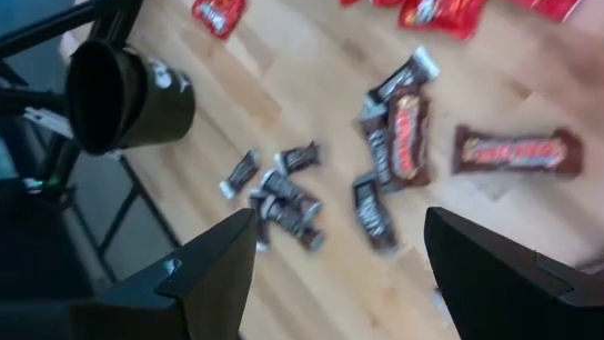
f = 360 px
Q: Give the depth of the spot at [179, 131] relative to the camera. I need it in cm. A rough figure will do.
A: About 52 cm.
Q: Give the depth of the spot at [586, 249] relative to the camera. I need it in cm. A rough figure will do.
A: About 27 cm.
Q: Give the depth of the spot at [355, 112] relative to the camera. I need it in cm. A rough figure will do.
A: About 38 cm.
Q: Give the depth of the spot at [298, 52] relative to the camera. I need it in cm. A rough figure will do.
A: About 42 cm.
Q: Give the depth of the spot at [248, 45] relative to the camera. I need it in cm. A rough figure will do.
A: About 46 cm.
